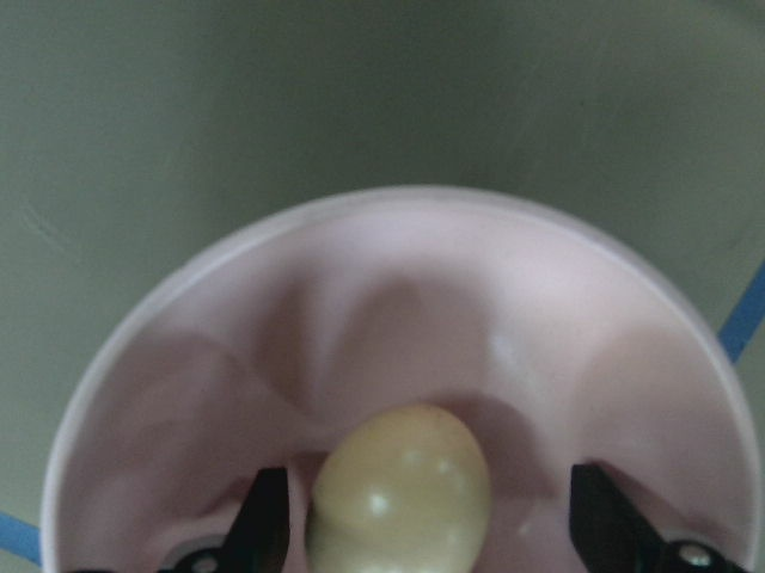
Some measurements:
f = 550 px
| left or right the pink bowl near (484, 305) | right |
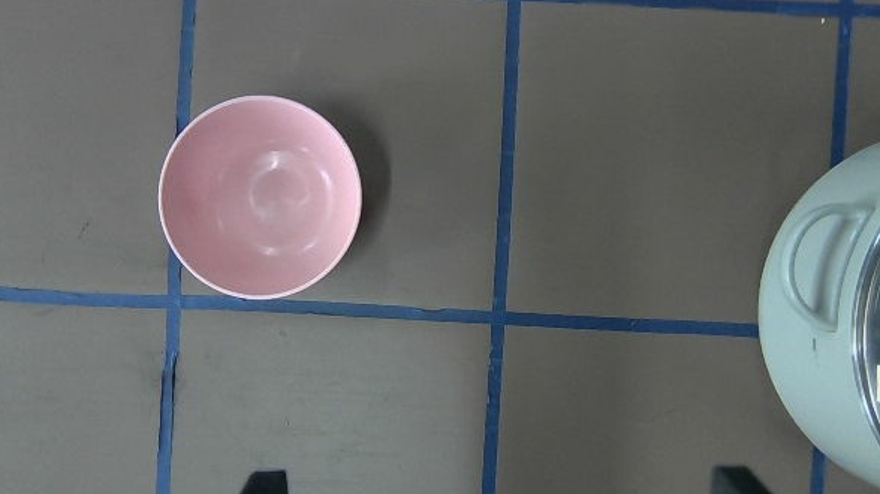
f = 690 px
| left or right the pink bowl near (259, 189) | left |
